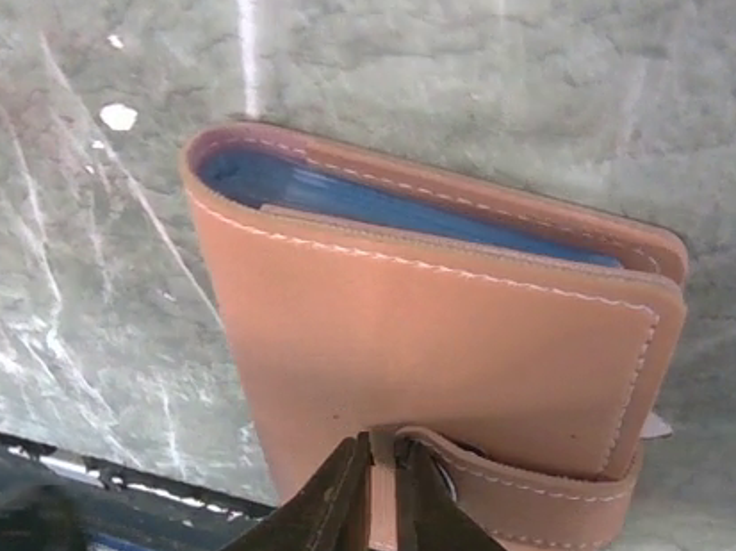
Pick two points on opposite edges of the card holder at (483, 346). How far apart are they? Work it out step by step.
Real size ≈ 6.9 cm
Edge pixels: (216, 298), (647, 413)
Size in pixels = √((647 − 216)² + (413 − 298)²) = 446 px
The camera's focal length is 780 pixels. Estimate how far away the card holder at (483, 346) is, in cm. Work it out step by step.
Depth = focal length × real size / size in pixels = 780 × 6.9 / 446 = 12.1 cm
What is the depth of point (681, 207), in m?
0.102
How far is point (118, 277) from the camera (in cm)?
17.0
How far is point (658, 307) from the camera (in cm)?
9.9
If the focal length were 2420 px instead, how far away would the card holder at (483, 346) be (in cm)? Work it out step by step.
Depth = focal length × real size / size in pixels = 2420 × 6.9 / 446 = 37.4 cm
